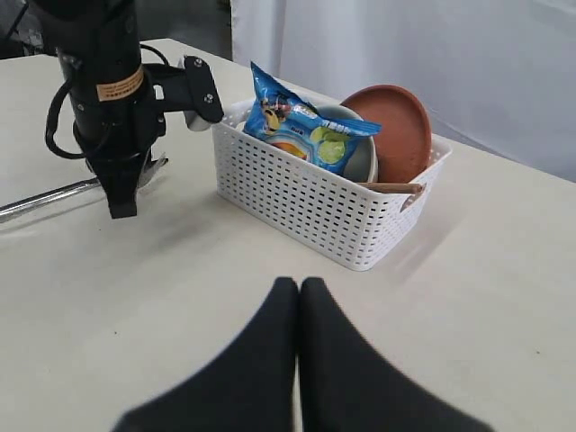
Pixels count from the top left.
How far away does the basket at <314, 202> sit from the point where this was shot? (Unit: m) Roughly 0.398 m.
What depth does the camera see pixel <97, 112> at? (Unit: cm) I'd estimate 32.3 cm.
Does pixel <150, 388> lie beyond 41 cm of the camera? no
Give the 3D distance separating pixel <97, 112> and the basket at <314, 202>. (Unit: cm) About 19.0 cm, straight-line.
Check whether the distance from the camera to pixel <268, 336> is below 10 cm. yes
